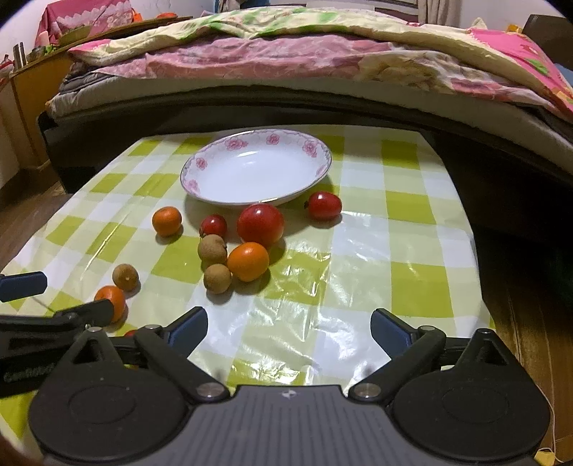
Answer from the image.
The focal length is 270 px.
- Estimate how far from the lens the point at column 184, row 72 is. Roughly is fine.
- About 0.35 m.
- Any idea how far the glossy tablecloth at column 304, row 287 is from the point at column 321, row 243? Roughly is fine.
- About 0.05 m.
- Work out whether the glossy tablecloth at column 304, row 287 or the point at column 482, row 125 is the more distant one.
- The point at column 482, row 125.
